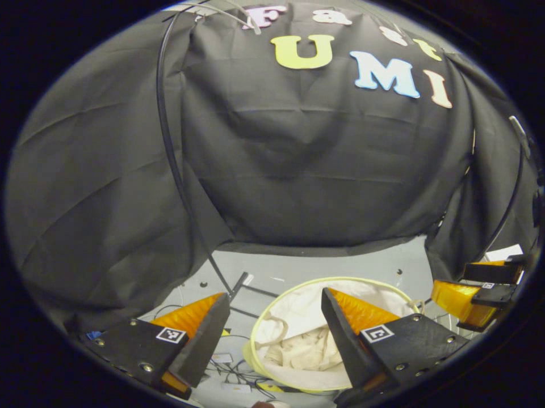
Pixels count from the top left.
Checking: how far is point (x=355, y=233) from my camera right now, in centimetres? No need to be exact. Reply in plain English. Looking through the camera, point (x=355, y=233) is about 110 centimetres away.
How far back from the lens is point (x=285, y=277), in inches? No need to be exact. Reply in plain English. The camera is separated from point (x=285, y=277) by 39 inches.
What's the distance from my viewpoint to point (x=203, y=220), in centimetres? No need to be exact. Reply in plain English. Measured from the camera, point (x=203, y=220) is 104 centimetres away.
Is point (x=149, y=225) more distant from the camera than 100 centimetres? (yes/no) No.
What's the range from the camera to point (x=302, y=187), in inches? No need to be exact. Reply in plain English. The depth of point (x=302, y=187) is 36 inches.
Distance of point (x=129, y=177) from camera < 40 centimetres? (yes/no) No.
